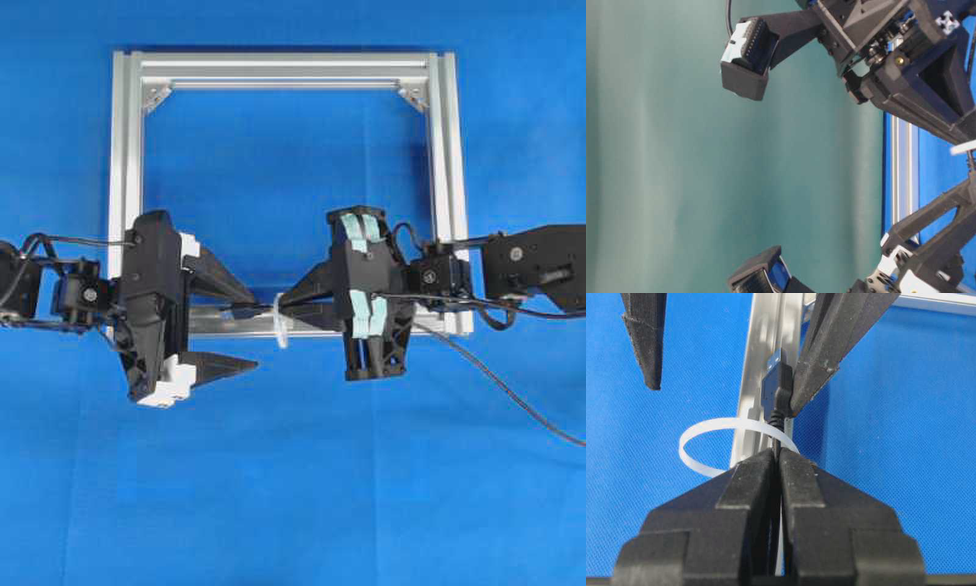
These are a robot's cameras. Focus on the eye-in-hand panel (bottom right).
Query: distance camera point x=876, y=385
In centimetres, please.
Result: Looks like 25.9 centimetres.
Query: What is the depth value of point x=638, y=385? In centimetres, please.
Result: It's roughly 24.7 centimetres from the lens.
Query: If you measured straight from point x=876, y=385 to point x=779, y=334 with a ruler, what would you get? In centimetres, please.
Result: Looks like 7.1 centimetres.
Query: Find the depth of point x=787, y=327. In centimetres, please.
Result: Maybe 24.1 centimetres.
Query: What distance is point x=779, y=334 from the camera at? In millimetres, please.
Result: Its depth is about 240 millimetres.
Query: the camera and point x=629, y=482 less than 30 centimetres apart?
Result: yes
